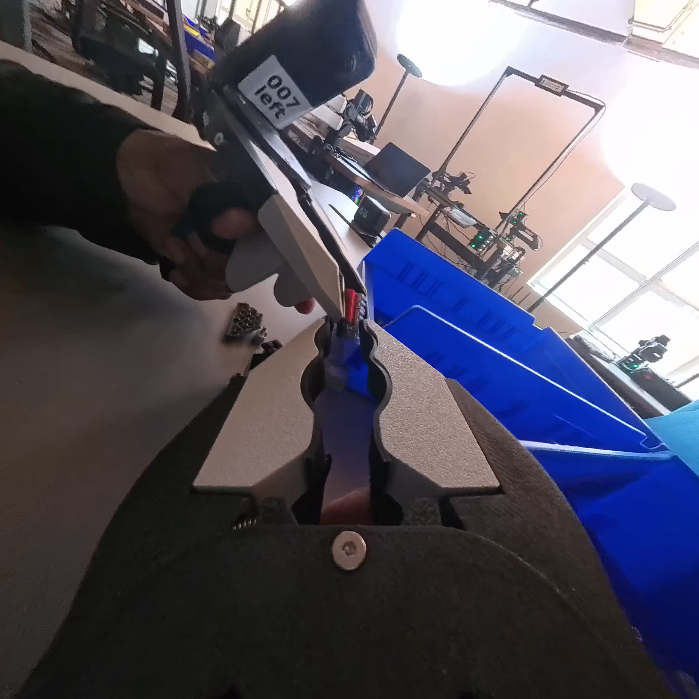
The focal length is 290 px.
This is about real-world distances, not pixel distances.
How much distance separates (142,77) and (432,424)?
3863mm

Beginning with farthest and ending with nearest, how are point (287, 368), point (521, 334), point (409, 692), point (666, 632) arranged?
point (521, 334), point (666, 632), point (287, 368), point (409, 692)

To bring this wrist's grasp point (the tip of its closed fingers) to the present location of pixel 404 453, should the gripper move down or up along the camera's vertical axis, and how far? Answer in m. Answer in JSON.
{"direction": "down", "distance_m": 0.040}

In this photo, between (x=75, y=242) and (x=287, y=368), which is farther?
(x=75, y=242)

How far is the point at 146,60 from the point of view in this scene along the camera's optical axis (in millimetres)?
2456

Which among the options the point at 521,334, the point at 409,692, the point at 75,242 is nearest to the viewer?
the point at 409,692

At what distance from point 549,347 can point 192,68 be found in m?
2.632

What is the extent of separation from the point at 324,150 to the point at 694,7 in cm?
351.7

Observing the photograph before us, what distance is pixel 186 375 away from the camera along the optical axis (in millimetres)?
189

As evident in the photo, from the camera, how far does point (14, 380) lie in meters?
0.140

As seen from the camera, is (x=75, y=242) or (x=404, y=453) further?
(x=75, y=242)

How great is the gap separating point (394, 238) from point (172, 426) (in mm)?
313

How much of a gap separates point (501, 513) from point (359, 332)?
89mm

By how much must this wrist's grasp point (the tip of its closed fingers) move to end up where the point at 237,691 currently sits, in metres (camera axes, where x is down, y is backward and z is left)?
(0.058, 0.116, 0.013)

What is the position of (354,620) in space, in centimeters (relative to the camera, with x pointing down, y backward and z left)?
(4.0, -4.3, -0.1)

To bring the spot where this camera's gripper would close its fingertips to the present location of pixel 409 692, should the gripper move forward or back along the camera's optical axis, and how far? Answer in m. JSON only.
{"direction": "back", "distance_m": 0.116}

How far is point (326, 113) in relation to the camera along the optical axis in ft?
4.018

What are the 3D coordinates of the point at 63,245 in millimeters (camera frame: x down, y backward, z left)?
(-76, -213, 208)

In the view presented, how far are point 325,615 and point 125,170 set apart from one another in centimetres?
23.3

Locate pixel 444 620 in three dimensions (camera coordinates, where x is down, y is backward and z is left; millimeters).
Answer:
(40, -43, -14)

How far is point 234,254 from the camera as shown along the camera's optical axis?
0.164 m

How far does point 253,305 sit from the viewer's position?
27.7 centimetres

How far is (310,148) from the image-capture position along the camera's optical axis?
53.98 inches

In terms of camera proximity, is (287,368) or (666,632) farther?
(666,632)

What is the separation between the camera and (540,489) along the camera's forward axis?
0.214 ft

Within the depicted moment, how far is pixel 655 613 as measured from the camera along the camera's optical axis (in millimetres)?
252

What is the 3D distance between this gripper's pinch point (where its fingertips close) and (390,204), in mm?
1639
